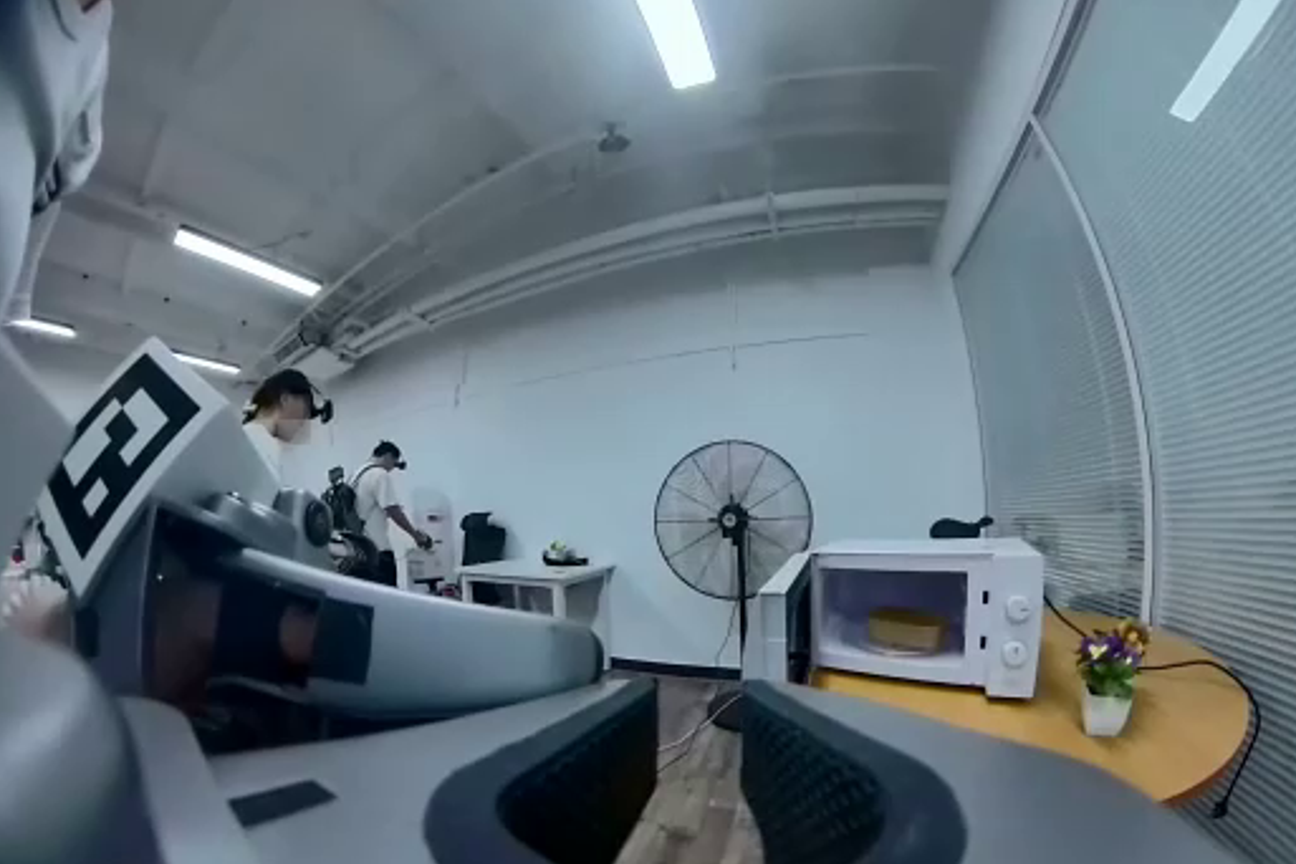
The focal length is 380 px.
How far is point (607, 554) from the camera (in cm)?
245.0
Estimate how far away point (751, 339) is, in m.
2.337
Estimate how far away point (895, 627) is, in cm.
68.5
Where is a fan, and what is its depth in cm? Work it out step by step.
Pixel: (733, 509)
Endpoints: (683, 580), (797, 477)
Size in the image = √((797 - 683)² + (580 - 477)²) = 154 px
Actual size ≈ 75.4 cm
Depth = focal length · actual size / size in the image = 380 · 75.4 / 154 = 186.1 cm
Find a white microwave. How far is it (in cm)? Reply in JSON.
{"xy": [946, 612], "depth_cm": 70.5}
